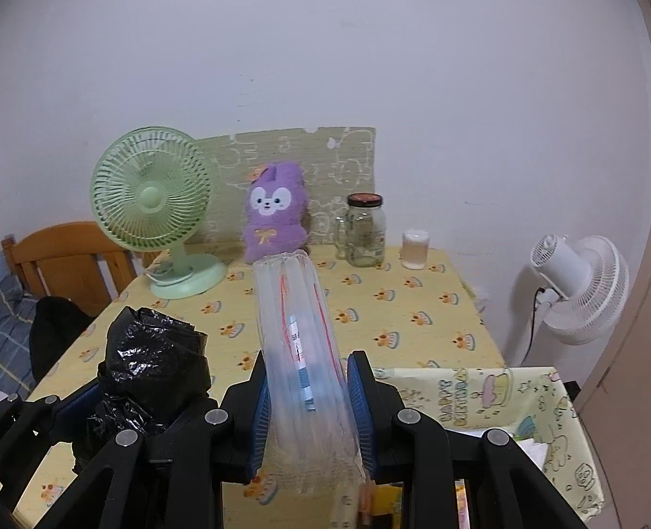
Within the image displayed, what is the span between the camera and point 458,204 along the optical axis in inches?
25.75

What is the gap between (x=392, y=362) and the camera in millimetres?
363

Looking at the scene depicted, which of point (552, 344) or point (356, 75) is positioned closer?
point (356, 75)

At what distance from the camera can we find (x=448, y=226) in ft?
2.229

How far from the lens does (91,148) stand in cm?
60.8

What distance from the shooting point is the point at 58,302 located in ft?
2.064

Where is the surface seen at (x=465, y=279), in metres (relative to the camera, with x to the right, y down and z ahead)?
(0.376, 0.035, 0.737)

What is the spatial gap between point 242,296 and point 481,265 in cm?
60.0

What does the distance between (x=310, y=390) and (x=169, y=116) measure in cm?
73.6

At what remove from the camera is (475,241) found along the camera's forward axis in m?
0.690

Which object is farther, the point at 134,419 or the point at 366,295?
the point at 366,295

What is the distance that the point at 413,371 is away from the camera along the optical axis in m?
0.224

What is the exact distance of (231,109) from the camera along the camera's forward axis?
1.918ft

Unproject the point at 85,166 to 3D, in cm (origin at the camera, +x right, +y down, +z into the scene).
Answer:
(-69.1, -30.4, 62.9)

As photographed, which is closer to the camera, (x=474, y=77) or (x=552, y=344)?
(x=474, y=77)

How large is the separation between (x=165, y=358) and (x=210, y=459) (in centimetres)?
5.0

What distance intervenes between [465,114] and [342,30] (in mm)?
327

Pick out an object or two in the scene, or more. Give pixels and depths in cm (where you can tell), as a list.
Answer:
- clear inflated air-cushion sleeve [299,339]
- purple plush toy [275,213]: 59.0 cm
- patterned fabric basket [551,412]: 18.3 cm
- wooden chair [67,257]: 73.6 cm
- white floor fan [580,281]
- small white cup [415,249]: 58.1 cm
